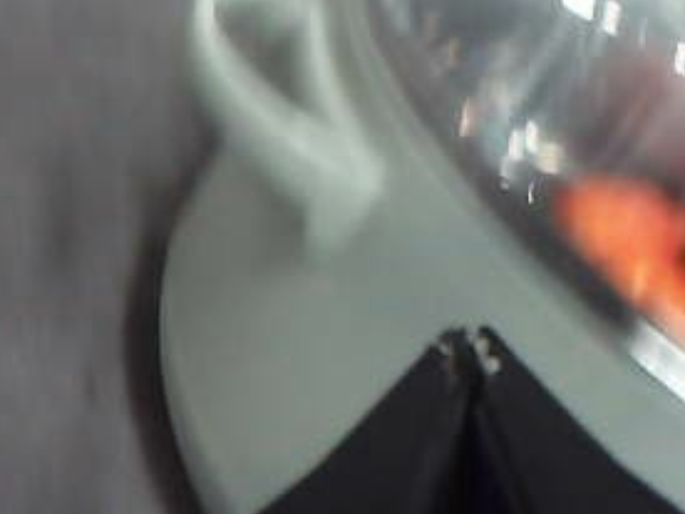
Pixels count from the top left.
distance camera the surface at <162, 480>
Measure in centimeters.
31.7 cm

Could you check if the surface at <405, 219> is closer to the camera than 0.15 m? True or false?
False

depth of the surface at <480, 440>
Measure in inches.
4.2 in

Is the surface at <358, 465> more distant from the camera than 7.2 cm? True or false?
True

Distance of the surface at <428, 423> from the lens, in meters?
0.107 m

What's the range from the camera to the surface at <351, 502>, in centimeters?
9.2 cm

